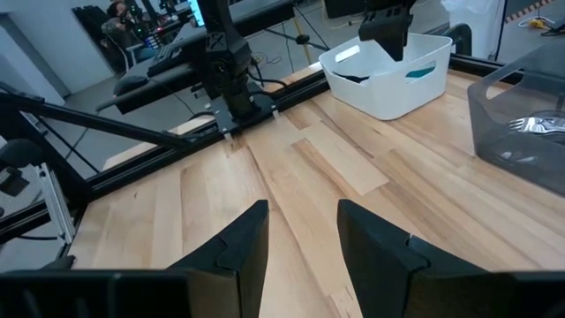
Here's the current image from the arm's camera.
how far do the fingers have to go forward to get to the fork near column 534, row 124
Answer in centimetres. 19.8cm
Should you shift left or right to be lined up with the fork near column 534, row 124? right
